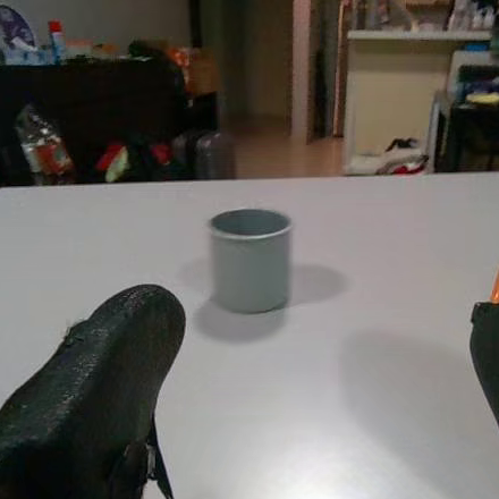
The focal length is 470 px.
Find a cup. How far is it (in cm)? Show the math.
Position in the image: (250, 260)
Edge pixels: (212, 261), (289, 261)
Apparent size = 289 - 212 = 77 px
Real size ≈ 6.6 cm
Depth = focal length * real size / apparent size = 470 * 6.6 / 77 = 40.3 cm
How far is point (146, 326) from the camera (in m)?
0.083
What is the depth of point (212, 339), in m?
0.387
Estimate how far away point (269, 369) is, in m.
0.354
